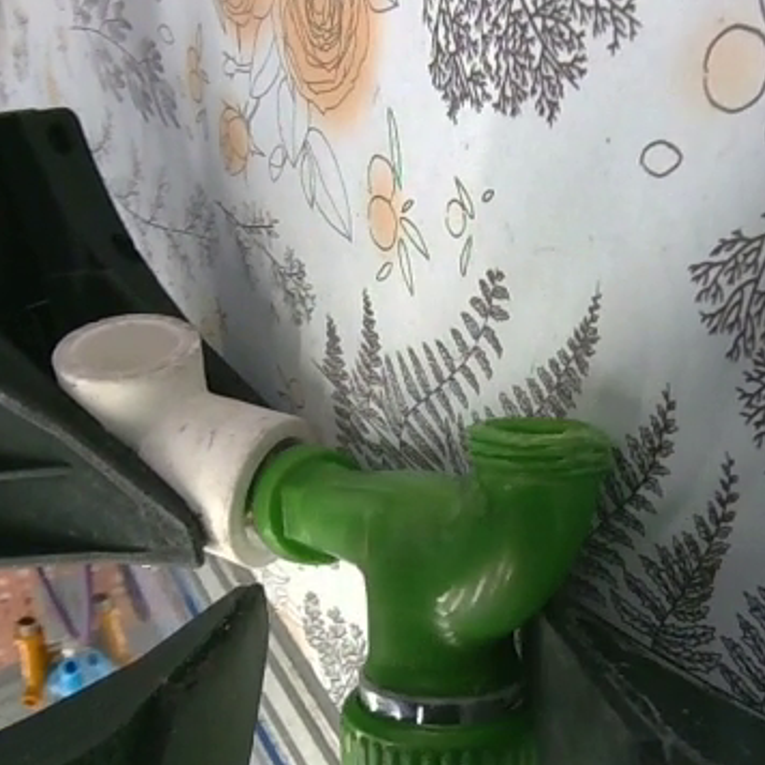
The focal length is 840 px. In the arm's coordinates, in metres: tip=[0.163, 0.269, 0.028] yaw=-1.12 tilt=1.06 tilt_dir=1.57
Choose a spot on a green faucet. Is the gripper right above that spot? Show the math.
Green faucet: at (445, 561)
Spot straight below the gripper: (394, 600)
Gap right in the image: about 0.016 m
Gap up in the image: about 0.017 m
Image right, in the arm's axes = (cos(yaw), sin(yaw)) = (cos(-1.12), sin(-1.12)) = (0.436, -0.900)
Image up, in the arm's axes = (-sin(yaw), cos(yaw)) = (0.900, 0.436)
Move = gap right * image right + gap up * image up = 0.016 * (0.436, -0.900) + 0.017 * (0.900, 0.436) = (0.022, -0.007) m
Target = tip + move = (0.163, 0.269) + (0.022, -0.007) = (0.185, 0.262) m
Length of the move = sqrt(0.022^2 + (-0.007)^2) = 0.023 m
Lined up (within 0.02 m)? 0.023 >= 0.02, so no
